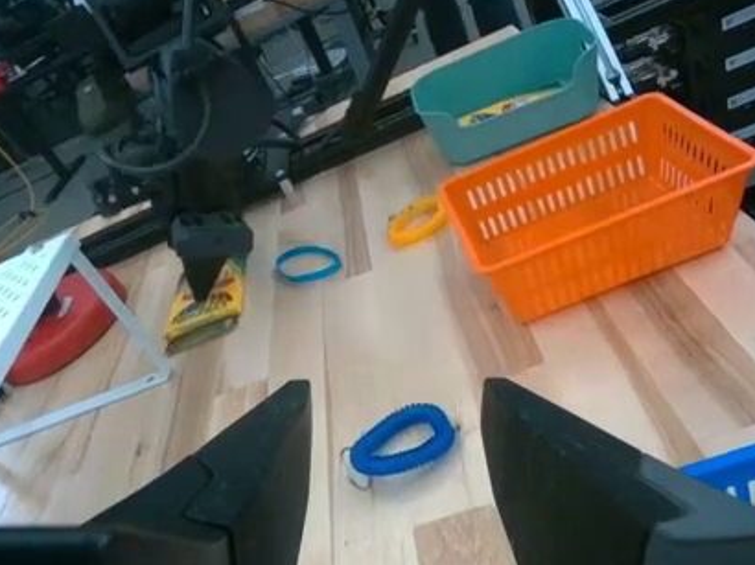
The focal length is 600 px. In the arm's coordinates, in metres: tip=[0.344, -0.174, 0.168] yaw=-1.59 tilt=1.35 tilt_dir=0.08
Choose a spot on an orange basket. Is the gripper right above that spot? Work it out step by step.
Orange basket: at (628, 175)
Spot straight below the gripper: below the picture
Offset right in the picture ≈ 0.134 m
Offset up in the picture ≈ 0.305 m
Picture right, in the arm's axes = (cos(yaw), sin(yaw)) = (cos(-1.59), sin(-1.59)) = (-0.019, -1.000)
Picture up, in the arm's axes = (-sin(yaw), cos(yaw)) = (1.000, -0.019)
Move = offset right · picture right + offset up · picture up = 0.134 · (-0.019, -1.000) + 0.305 · (1.000, -0.019) = (0.302, -0.140) m
New position = tip + move = (0.344, -0.174) + (0.302, -0.140) = (0.646, -0.314) m
Distance to move = √(0.302² + (-0.140)²) = 0.333 m
Lined up (within 0.02 m)? 0.333 ≥ 0.02, so no
